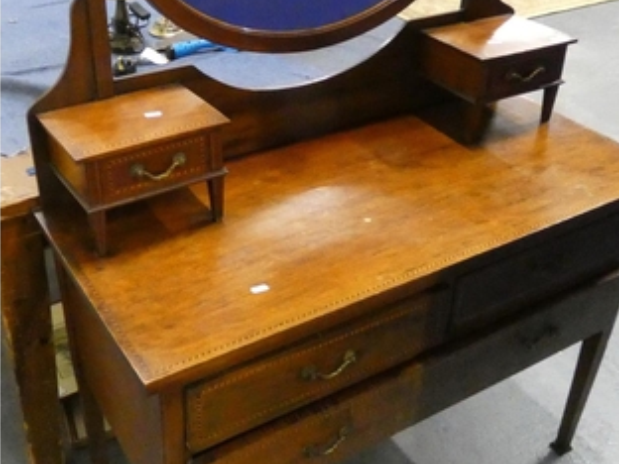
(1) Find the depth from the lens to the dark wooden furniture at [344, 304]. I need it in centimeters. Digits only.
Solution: 193.4
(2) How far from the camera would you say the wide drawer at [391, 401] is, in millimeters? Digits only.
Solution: 2148
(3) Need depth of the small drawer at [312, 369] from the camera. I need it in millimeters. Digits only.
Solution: 1978
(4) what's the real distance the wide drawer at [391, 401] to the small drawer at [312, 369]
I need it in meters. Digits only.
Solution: 0.231
